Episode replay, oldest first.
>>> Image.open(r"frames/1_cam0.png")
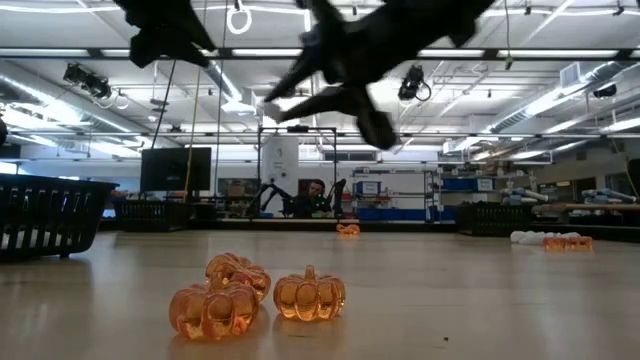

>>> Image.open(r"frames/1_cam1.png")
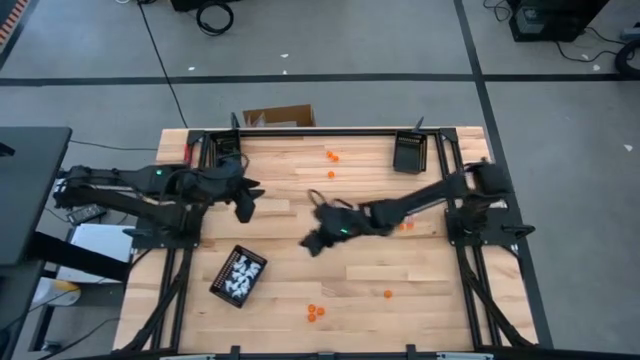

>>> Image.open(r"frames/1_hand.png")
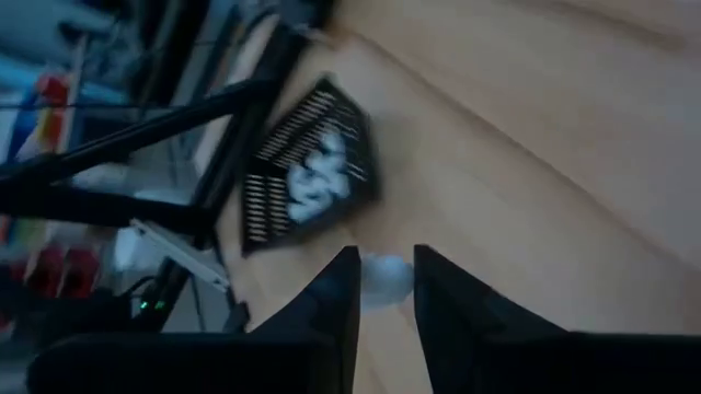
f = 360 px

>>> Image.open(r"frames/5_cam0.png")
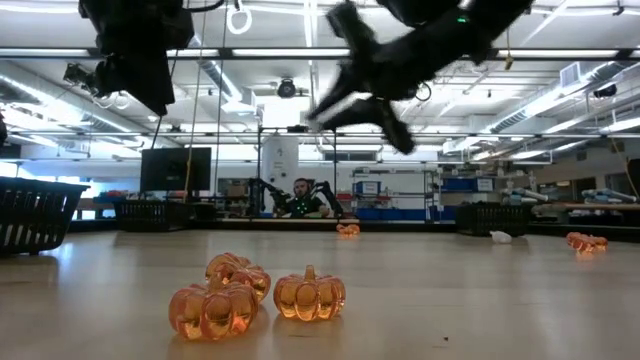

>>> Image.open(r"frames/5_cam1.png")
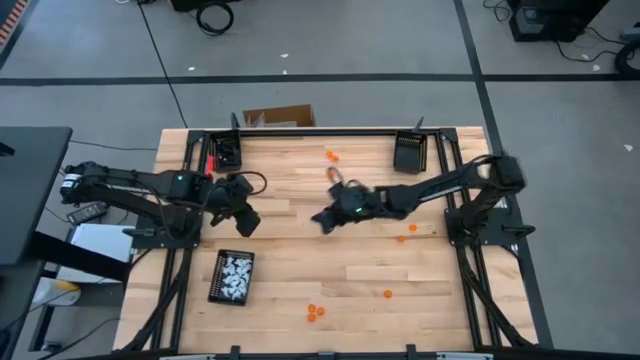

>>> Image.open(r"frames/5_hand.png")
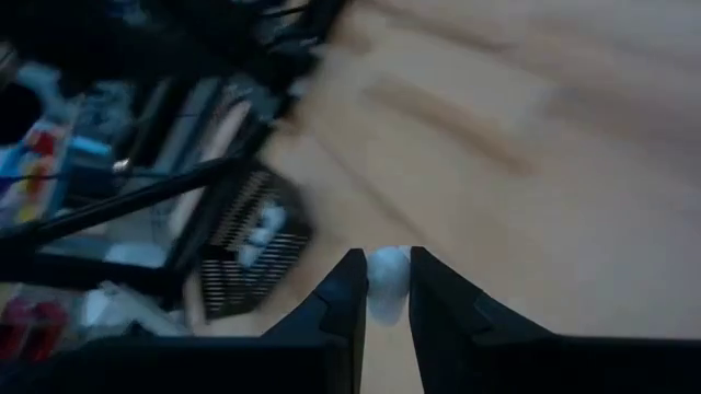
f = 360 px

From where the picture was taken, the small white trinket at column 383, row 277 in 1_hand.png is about 10.2 centimetres away.
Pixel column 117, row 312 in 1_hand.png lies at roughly 58.1 centimetres from the camera.
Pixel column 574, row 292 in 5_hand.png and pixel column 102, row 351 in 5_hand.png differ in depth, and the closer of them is pixel column 102, row 351 in 5_hand.png.
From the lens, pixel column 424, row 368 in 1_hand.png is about 23.1 centimetres away.
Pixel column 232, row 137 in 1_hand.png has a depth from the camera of 47.8 centimetres.
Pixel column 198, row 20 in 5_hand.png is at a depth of 37.8 centimetres.
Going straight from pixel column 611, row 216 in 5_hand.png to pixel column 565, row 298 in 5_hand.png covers 5.0 centimetres.
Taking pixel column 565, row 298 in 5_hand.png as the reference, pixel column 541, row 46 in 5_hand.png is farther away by 5.2 centimetres.
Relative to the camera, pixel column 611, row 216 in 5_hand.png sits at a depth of 18.8 centimetres.
